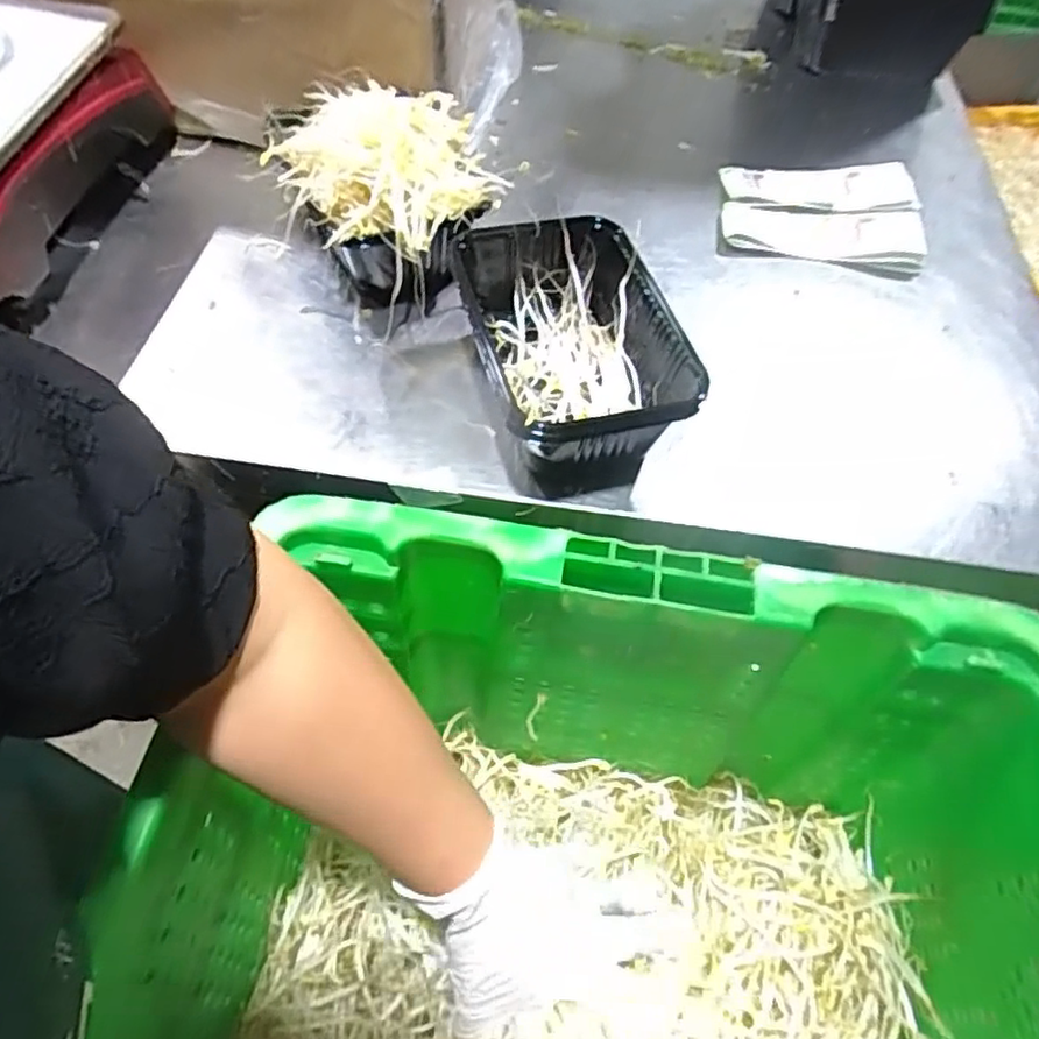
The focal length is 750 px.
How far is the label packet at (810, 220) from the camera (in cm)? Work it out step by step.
Edges: (718, 222), (923, 222)
Actual size ≈ 17.5 cm
Size in pixels = 923 − 718 = 205 px
Distance from the camera = focal length × actual size / size in pixels = 750 × 17.5 / 205 = 64.0 cm
